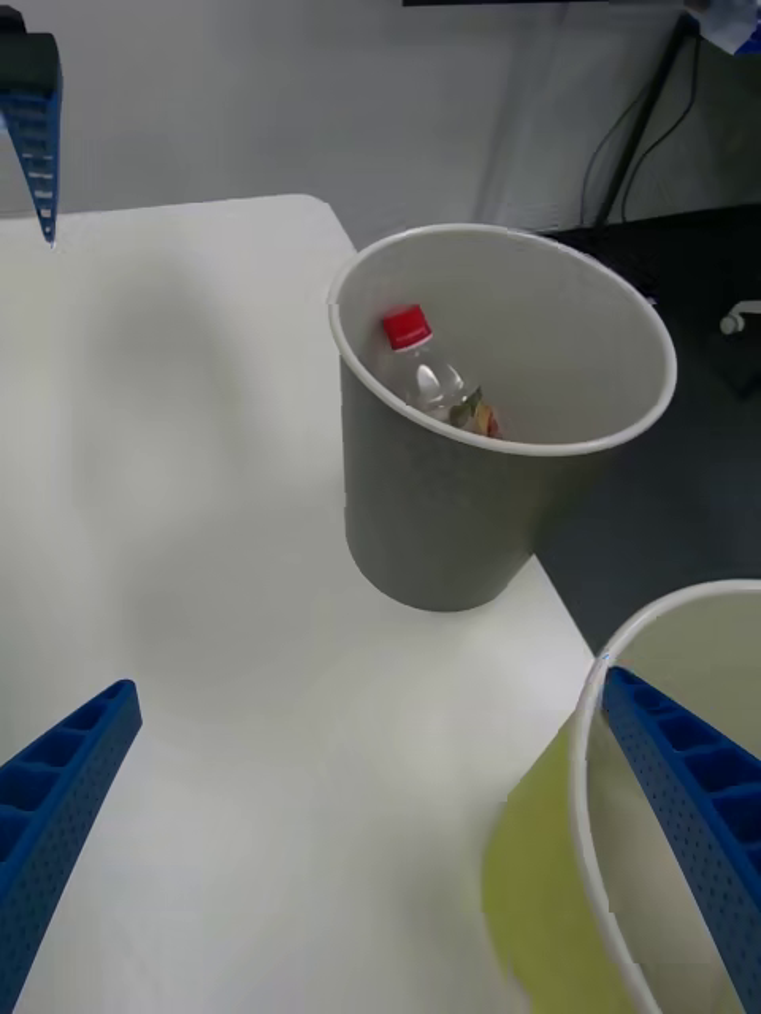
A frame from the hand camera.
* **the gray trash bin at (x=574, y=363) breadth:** 186 millimetres
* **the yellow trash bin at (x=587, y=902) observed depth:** 201 millimetres
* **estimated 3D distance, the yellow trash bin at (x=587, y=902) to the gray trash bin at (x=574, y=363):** 357 millimetres
